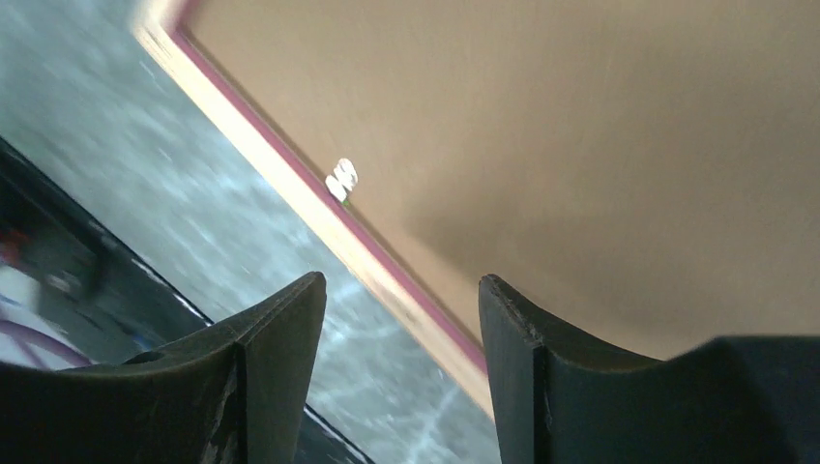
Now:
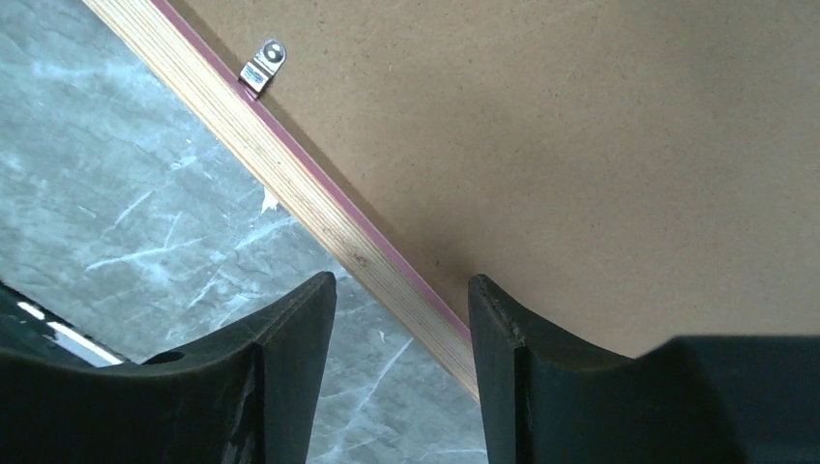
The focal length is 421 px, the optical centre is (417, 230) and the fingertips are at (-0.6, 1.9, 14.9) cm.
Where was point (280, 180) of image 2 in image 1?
[352, 257]
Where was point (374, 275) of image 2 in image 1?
[423, 328]
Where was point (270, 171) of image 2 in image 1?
[345, 251]
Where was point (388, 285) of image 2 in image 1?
[432, 338]
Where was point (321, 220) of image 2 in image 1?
[380, 290]
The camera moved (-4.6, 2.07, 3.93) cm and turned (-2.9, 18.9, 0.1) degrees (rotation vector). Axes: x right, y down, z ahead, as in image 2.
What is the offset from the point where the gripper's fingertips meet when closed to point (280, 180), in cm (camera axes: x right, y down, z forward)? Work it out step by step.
In image 1: (352, 257)
Lens distortion: small
Without the rotation = (352, 257) rotated by (2.9, -18.9, -0.1) degrees = (197, 238)
Parallax in x = 197 - 280 = -83 px
Pixels from centre = 197 - 417 = -220 px
Depth = (focal length * move right - pixels from centre * move ahead) / parallax = (421 * (-4.6) - (-220) * 3.93) / (-83) = (-1936.6 - (-864.6)) / (-83) = -1072 / (-83) = 12.9 cm
Right of the camera = (x - centre x) * depth / focal length = (280 - 417) * 12.9 / 421 = -4.2 cm
Down from the camera = (y - centre y) * depth / focal length = (180 - 230) * 12.9 / 421 = -1.5 cm
Offset = (right, down, depth) - fingertips = (-4.2, -1.5, 12.9) - (-0.6, 1.9, 14.9) = (-3.6, -3.4, -2.0) cm
If I closed now, would that point be between the fingertips? no
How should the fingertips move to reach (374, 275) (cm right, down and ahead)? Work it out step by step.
In image 1: (423, 328)
Lens distortion: small
Without the rotation = (423, 328) rotated by (2.9, -18.9, -0.1) degrees = (280, 310)
Parallax in x = 280 - 374 = -94 px
Pixels from centre = 280 - 417 = -137 px
Depth = (focal length * move right - pixels from centre * move ahead) / parallax = (421 * (-4.6) - (-137) * 3.93) / (-94) = (-1936.6 - (-538.41)) / (-94) = -1398.19 / (-94) = 14.9 cm
Right of the camera = (x - centre x) * depth / focal length = (374 - 417) * 14.9 / 421 = -1.5 cm
Down from the camera = (y - centre y) * depth / focal length = (275 - 230) * 14.9 / 421 = 1.6 cm
Offset = (right, down, depth) - fingertips = (-1.5, 1.6, 14.9) - (-0.6, 1.9, 14.9) = (-0.9, -0.3, 0.0) cm
If I closed now, would that point be between the fingertips? yes
